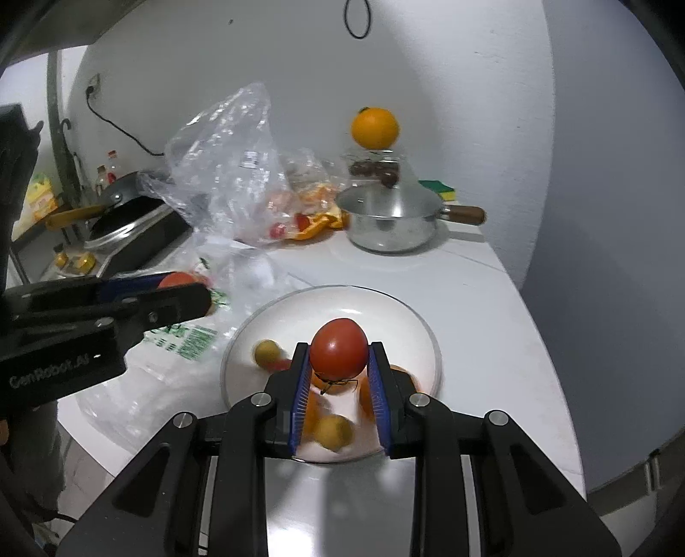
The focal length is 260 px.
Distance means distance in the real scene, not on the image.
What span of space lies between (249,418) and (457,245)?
394 mm

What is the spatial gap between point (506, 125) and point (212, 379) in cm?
76.2

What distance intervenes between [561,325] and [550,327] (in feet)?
0.111

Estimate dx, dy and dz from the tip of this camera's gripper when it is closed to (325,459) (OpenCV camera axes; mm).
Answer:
(-9, 76, 9)

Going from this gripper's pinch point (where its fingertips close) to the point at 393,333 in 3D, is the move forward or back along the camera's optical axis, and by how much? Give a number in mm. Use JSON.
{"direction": "forward", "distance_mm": 110}

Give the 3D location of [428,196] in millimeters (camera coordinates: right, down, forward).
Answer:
(142, -132, 384)

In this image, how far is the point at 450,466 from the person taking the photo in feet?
0.155

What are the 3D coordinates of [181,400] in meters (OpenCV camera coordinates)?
(-0.149, 0.115, 0.201)

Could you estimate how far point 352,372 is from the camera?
0.346ft

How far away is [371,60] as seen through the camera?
447 mm

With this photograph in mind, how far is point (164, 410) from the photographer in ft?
0.625

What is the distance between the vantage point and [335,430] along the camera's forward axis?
0.504ft

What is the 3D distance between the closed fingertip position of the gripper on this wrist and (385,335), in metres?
0.123

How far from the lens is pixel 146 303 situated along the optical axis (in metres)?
0.088

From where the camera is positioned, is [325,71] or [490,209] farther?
[490,209]

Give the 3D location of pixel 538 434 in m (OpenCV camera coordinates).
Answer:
(0.164, 0.126, 0.141)

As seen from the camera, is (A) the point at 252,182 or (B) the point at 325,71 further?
(B) the point at 325,71

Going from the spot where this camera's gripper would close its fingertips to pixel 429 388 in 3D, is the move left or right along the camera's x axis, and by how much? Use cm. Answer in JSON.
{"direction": "right", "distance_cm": 6.4}

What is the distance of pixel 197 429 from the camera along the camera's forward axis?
0.204 ft

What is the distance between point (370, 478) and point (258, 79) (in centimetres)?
76.7

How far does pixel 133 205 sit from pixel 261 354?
519mm

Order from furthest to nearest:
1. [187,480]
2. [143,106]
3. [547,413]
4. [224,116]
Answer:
[143,106], [224,116], [547,413], [187,480]

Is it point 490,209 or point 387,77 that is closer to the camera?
point 387,77

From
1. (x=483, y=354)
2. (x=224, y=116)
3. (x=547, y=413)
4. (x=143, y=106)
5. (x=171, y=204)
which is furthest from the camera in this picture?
(x=143, y=106)

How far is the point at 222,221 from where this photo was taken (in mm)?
395

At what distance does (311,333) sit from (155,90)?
87.4 cm

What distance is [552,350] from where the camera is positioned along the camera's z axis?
1.243 feet
